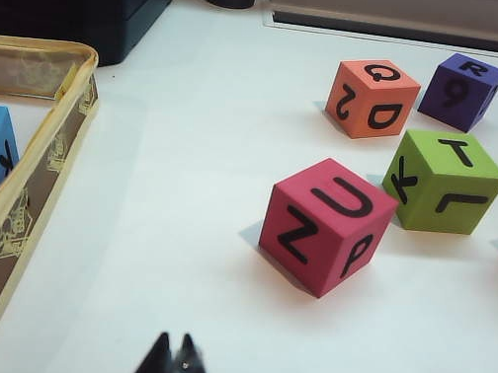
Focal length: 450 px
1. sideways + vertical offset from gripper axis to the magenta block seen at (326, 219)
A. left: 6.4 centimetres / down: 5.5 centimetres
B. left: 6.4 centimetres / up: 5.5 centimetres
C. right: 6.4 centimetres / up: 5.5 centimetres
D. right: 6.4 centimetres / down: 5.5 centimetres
D
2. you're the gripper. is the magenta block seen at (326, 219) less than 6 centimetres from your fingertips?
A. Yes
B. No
B
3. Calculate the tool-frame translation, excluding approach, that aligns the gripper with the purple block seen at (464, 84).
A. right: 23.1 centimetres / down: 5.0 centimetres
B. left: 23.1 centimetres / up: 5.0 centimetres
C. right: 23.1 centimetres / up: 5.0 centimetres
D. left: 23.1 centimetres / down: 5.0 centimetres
A
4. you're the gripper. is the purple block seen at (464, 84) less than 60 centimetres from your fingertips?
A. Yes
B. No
A
